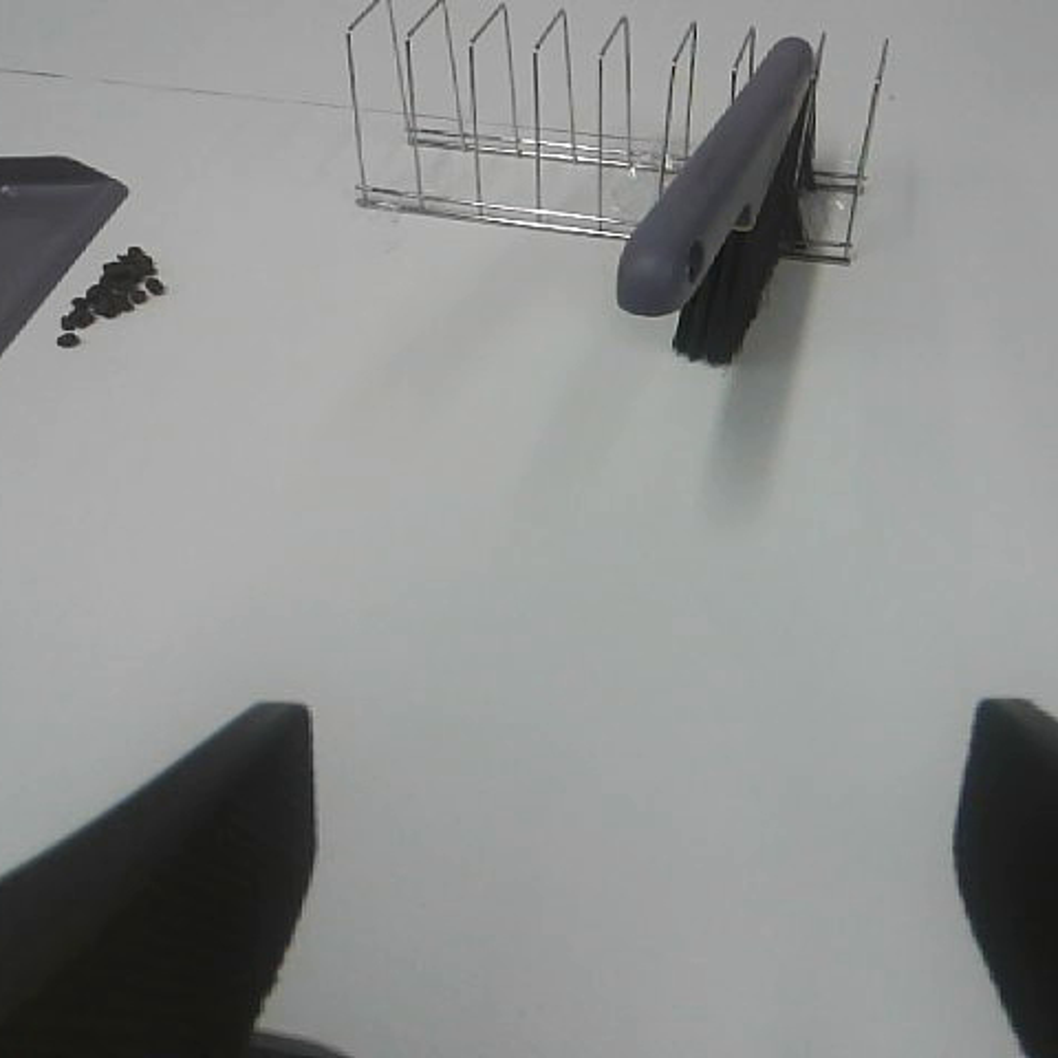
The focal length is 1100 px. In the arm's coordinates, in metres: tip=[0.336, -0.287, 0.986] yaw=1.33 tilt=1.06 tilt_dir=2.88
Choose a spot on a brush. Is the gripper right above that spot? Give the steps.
Brush: pixel (726, 186)
Spot straight below the gripper: below the picture
Offset right in the picture: about 0.050 m
Offset up in the picture: about 0.337 m
Picture right, in the arm's axes = (cos(yaw), sin(yaw)) = (cos(1.33), sin(1.33)) = (0.238, 0.971)
Picture up, in the arm's axes = (-sin(yaw), cos(yaw)) = (-0.971, 0.238)
Move = offset right * picture right + offset up * picture up = 0.050 * (0.238, 0.971) + 0.337 * (-0.971, 0.238) = (-0.315, 0.129) m
Target = tip + move = (0.336, -0.287) + (-0.315, 0.129) = (0.021, -0.158) m
Length of the move = sqrt((-0.315)^2 + 0.129^2) = 0.340 m
Lined up (within 0.02 m)? 0.340 >= 0.02, so no
